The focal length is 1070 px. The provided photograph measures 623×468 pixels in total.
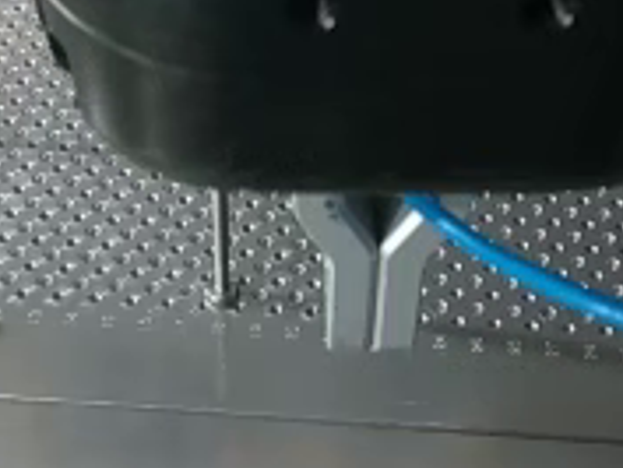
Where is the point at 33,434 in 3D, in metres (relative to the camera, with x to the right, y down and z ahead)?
(-0.138, 0.100, 0.526)

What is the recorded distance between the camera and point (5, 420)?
530 mm

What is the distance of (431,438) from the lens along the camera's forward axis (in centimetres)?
53.4

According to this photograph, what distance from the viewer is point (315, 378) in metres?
0.558

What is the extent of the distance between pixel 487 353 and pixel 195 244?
0.177 meters

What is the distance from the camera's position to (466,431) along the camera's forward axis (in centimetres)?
53.9

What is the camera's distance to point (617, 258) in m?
0.624

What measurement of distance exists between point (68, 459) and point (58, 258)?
0.437ft

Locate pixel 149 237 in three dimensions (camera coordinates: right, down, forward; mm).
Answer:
(-94, 2, 620)

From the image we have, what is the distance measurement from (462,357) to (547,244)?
0.101 meters

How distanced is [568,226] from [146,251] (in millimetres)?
250

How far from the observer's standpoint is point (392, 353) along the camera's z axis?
1.869 feet

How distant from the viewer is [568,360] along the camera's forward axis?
57.1cm

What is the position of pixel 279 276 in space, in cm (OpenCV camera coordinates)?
(-1.8, 2.4, 60.4)

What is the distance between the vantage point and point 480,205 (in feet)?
2.133

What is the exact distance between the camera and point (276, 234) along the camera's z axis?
24.64 inches

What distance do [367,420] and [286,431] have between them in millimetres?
42
